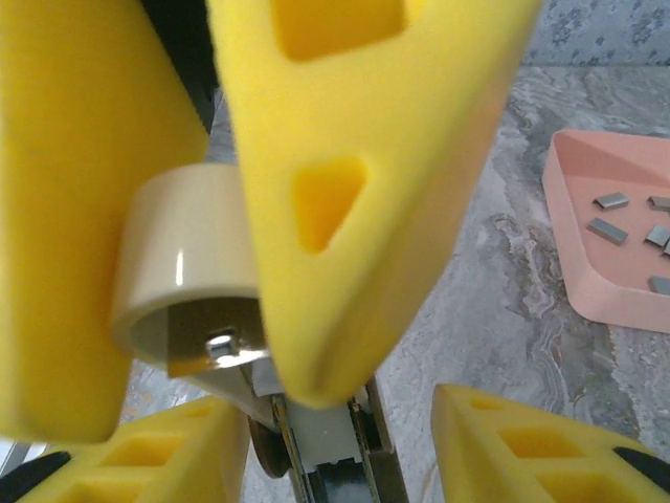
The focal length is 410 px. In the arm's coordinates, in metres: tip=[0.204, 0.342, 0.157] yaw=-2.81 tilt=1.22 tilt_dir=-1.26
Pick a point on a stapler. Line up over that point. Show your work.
Stapler: pixel (325, 454)
Spot straight below the gripper: below the image
Gap right in the image ≈ -0.004 m
Gap up in the image ≈ -0.010 m (measured in the arm's xy plane; from this camera angle, the point appears above the landing spot)
Image right, in the arm's axes = (cos(yaw), sin(yaw)) = (cos(-2.81), sin(-2.81)) = (-0.946, -0.326)
Image up, in the arm's axes = (-sin(yaw), cos(yaw)) = (0.326, -0.946)
Move = gap right × image right + gap up × image up = -0.004 × (-0.946, -0.326) + (-0.010) × (0.326, -0.946) = (0.001, 0.011) m
Goal = tip + move = (0.204, 0.342) + (0.001, 0.011) = (0.205, 0.353) m
Length of the move = √(0.001² + 0.011²) = 0.011 m
Lined up before the move (within 0.02 m)? 0.011 < 0.02, so yes
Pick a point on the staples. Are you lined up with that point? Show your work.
Staples: pixel (610, 199)
Spot straight below the gripper: below the image
Gap right in the image ≈ 0.242 m
Gap up in the image ≈ 0.235 m
Image right, in the arm's axes = (cos(yaw), sin(yaw)) = (cos(-2.81), sin(-2.81)) = (-0.946, -0.326)
Image up, in the arm's axes = (-sin(yaw), cos(yaw)) = (0.326, -0.946)
Move = gap right × image right + gap up × image up = 0.242 × (-0.946, -0.326) + 0.235 × (0.326, -0.946) = (-0.152, -0.301) m
Goal = tip + move = (0.204, 0.342) + (-0.152, -0.301) = (0.052, 0.041) m
Length of the move = √((-0.152)² + (-0.301)²) = 0.337 m
Lined up (within 0.02 m)? 0.337 ≥ 0.02, so no
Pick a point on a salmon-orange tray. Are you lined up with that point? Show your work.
Salmon-orange tray: pixel (597, 283)
Spot straight below the gripper: below the image
Gap right in the image ≈ 0.162 m
Gap up in the image ≈ 0.119 m
Image right, in the arm's axes = (cos(yaw), sin(yaw)) = (cos(-2.81), sin(-2.81)) = (-0.946, -0.326)
Image up, in the arm's axes = (-sin(yaw), cos(yaw)) = (0.326, -0.946)
Move = gap right × image right + gap up × image up = 0.162 × (-0.946, -0.326) + 0.119 × (0.326, -0.946) = (-0.114, -0.165) m
Goal = tip + move = (0.204, 0.342) + (-0.114, -0.165) = (0.090, 0.177) m
Length of the move = √((-0.114)² + (-0.165)²) = 0.201 m
Lined up (within 0.02 m)? 0.201 ≥ 0.02, so no
